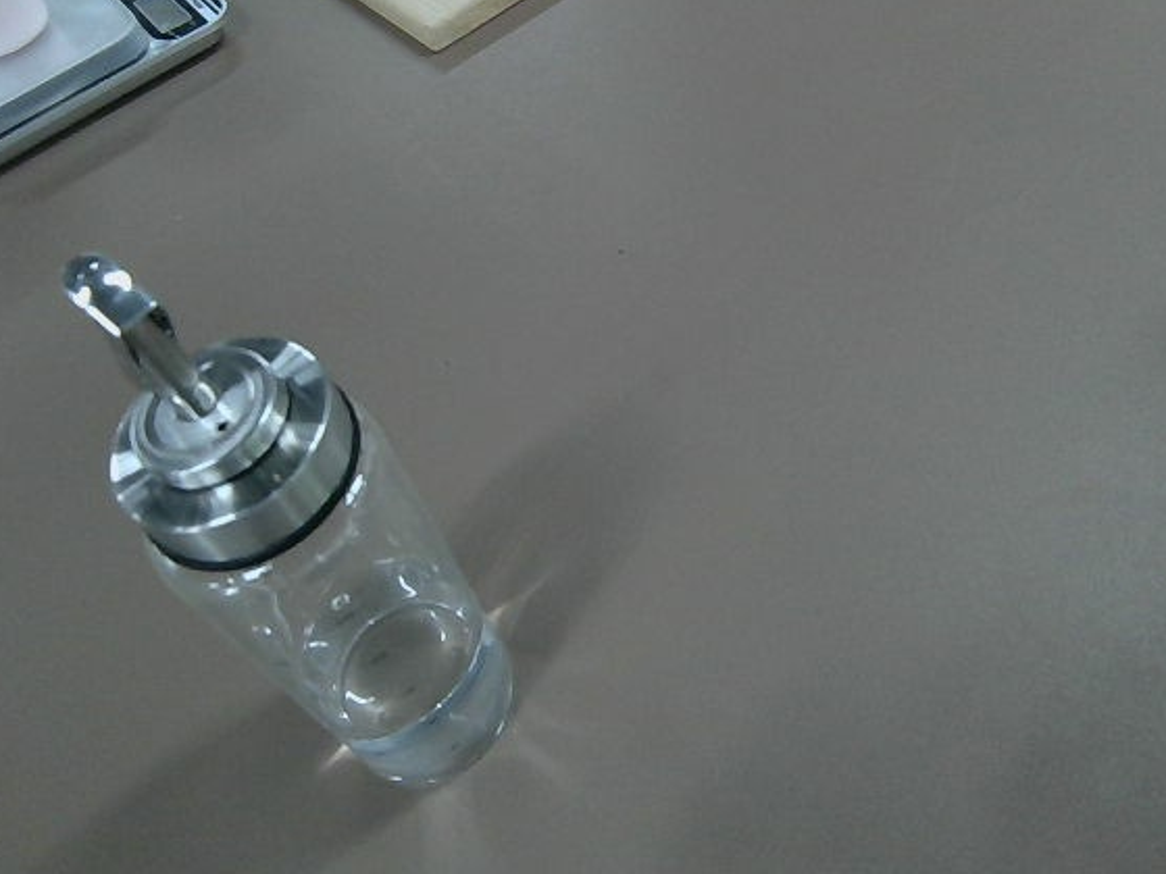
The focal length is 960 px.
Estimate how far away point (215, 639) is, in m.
0.365
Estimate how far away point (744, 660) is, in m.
0.324
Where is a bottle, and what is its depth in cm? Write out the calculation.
Location: (275, 508)
Edges: (162, 575), (387, 446)
Span in pixels = √((387 - 162)² + (575 - 446)²) = 259 px
Actual span ≈ 5.8 cm
Distance = focal length · actual span / span in pixels = 960 · 5.8 / 259 = 21.5 cm
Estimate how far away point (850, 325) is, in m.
0.396
